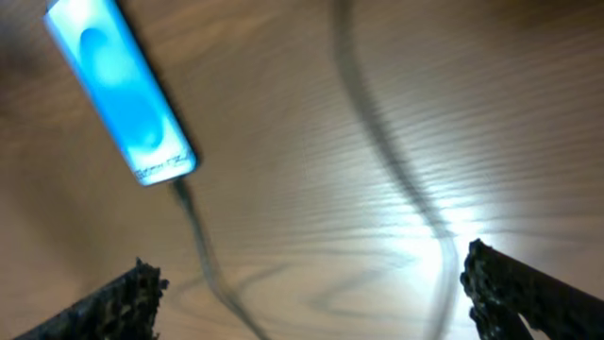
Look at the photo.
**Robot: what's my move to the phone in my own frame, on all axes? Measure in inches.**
left by 6.1, up by 2.9, forward by 6.7

